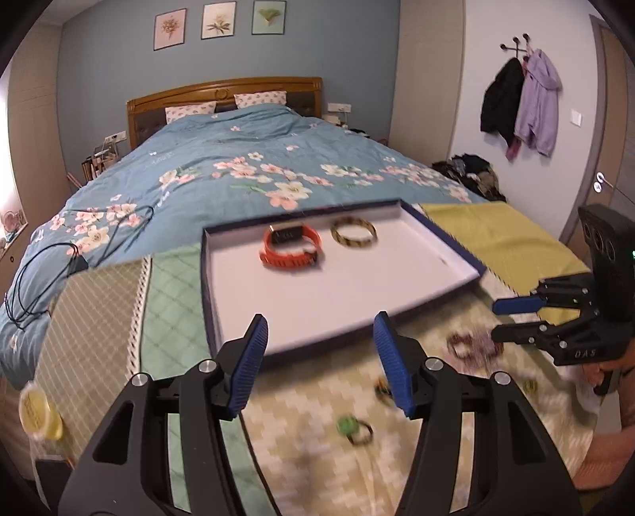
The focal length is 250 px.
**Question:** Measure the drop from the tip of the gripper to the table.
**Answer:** The tips are 2.8 inches up.

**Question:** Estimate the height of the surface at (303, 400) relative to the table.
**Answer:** It's 0.0 inches up.

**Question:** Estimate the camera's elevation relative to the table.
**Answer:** The camera is at 7.1 inches.

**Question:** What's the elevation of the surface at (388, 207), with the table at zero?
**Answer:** Its height is 0.7 inches.

